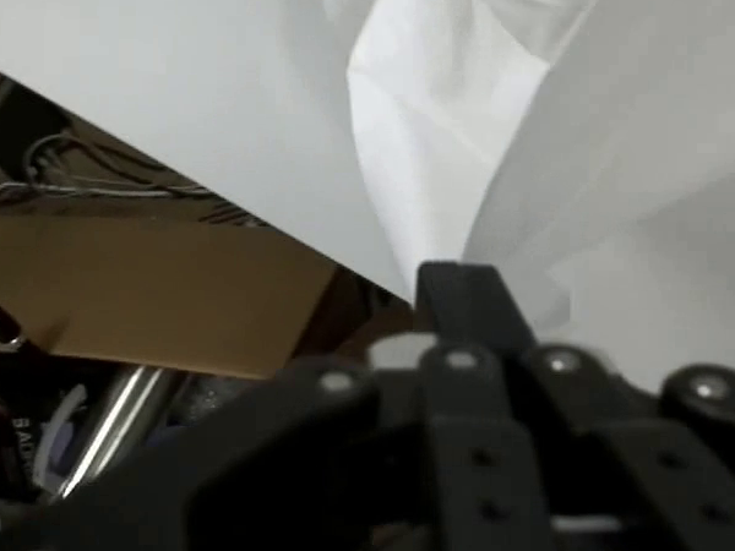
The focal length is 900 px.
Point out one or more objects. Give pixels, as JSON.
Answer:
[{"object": "held tissue", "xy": [423, 112]}]

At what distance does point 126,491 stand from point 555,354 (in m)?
0.065

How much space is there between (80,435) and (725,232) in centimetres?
80.7

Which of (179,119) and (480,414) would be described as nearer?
(480,414)

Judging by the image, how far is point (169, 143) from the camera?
54.3 cm

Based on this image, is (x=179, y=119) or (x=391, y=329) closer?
(x=179, y=119)

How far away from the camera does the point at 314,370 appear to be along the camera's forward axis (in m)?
0.121

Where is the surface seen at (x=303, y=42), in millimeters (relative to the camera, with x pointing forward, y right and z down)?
(480, -35, -127)

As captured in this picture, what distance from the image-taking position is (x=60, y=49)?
1.748 feet

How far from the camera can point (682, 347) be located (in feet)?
1.650

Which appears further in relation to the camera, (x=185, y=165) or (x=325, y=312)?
(x=325, y=312)

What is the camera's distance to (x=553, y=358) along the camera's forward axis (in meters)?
0.132

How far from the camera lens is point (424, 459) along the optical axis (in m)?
0.102

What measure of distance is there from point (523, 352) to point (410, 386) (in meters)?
0.018

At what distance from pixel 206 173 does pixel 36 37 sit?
0.135 m

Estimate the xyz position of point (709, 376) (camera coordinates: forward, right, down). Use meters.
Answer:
(0.127, 0.046, 0.014)

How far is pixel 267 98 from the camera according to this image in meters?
0.505

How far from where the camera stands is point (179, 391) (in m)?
1.094
